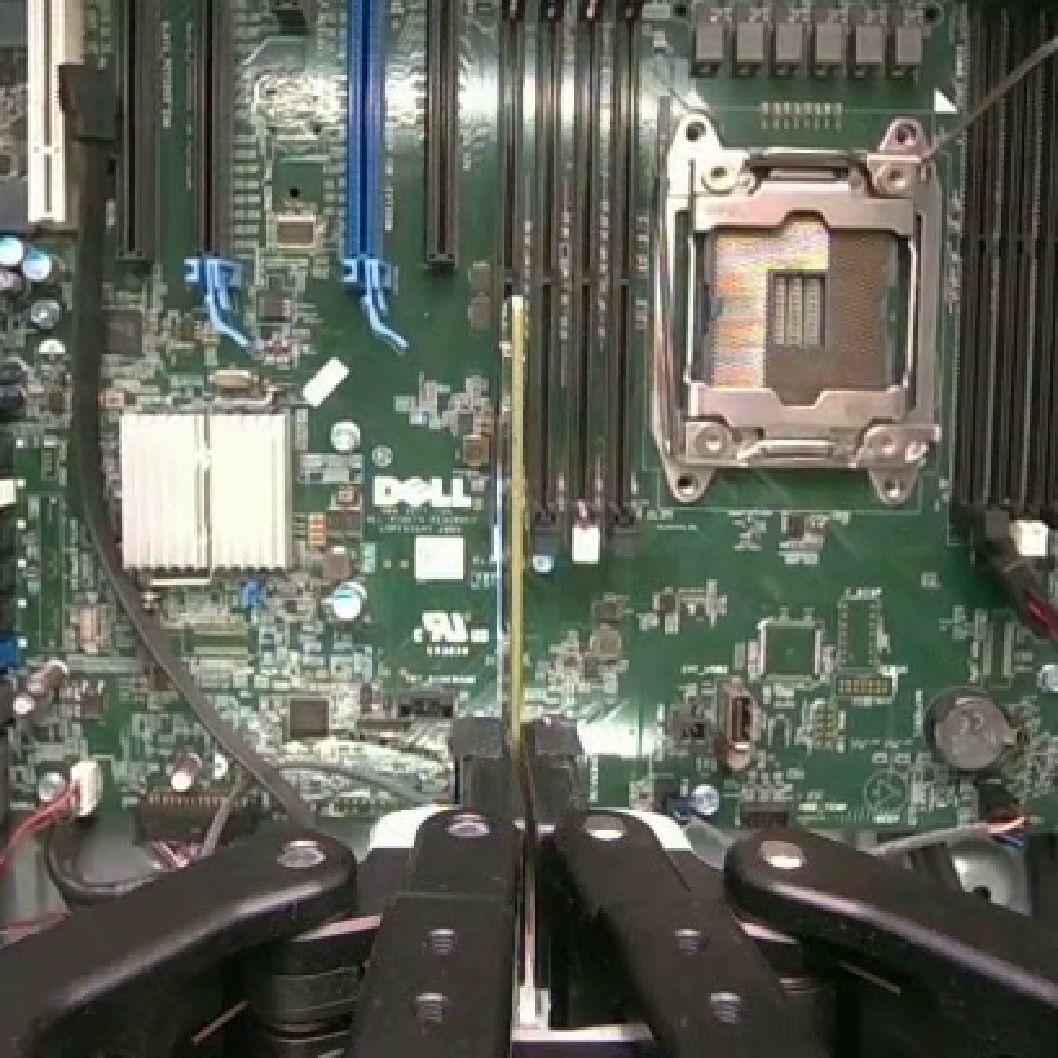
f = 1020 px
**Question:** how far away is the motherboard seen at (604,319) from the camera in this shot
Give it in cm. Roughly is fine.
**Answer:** 27

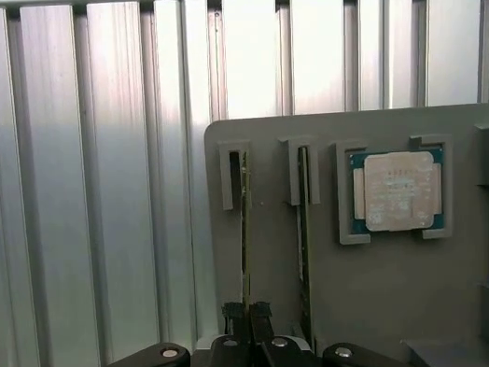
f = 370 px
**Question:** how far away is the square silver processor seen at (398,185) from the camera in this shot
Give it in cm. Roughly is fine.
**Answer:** 20

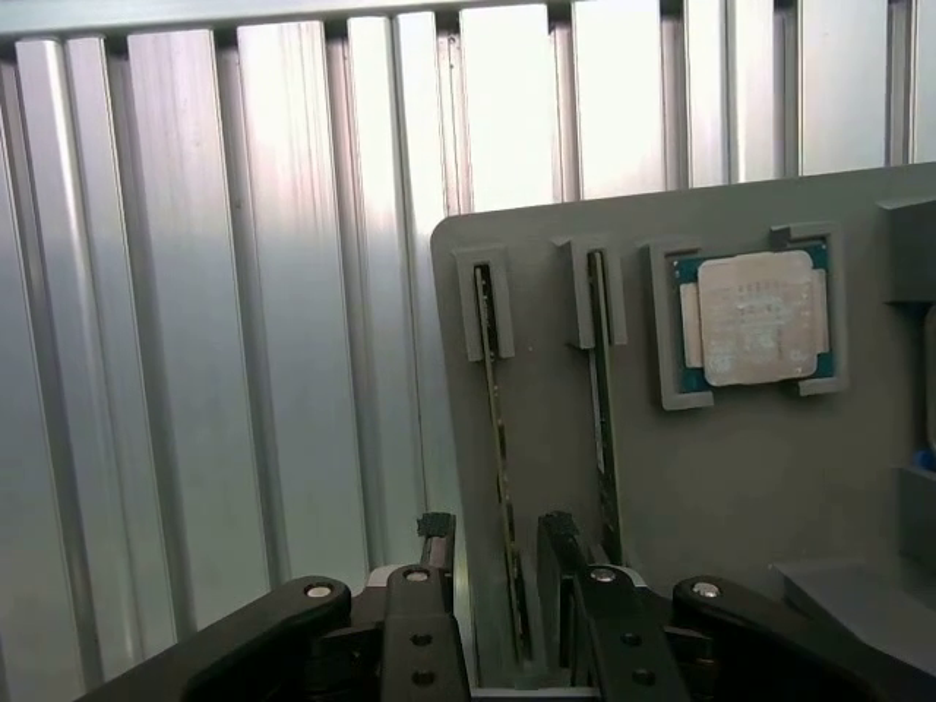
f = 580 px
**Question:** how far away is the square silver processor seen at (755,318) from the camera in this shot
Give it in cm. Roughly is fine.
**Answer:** 19

